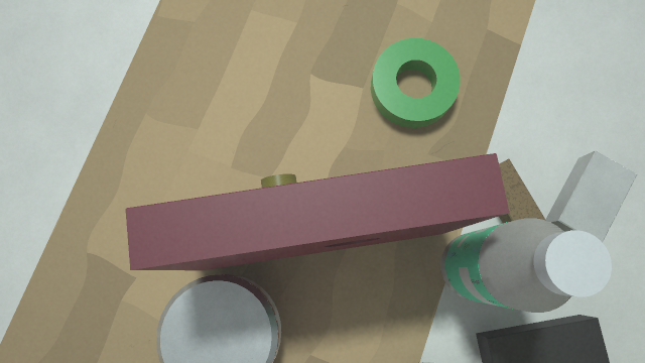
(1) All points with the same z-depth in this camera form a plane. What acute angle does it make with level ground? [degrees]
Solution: 10°
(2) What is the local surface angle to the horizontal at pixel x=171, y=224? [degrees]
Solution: 0°
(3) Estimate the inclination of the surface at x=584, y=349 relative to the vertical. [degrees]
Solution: 90°
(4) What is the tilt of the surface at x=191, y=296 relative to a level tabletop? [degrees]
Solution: 0°
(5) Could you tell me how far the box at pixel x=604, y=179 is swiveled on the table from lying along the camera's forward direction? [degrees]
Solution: 33°
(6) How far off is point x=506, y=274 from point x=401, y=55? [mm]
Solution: 203 millimetres
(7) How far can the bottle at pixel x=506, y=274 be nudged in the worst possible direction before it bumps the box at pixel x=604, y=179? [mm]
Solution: 39 millimetres
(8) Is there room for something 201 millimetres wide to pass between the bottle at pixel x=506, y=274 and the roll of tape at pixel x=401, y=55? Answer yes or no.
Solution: no
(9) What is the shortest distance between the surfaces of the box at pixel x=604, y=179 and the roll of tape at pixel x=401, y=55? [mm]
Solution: 109 millimetres
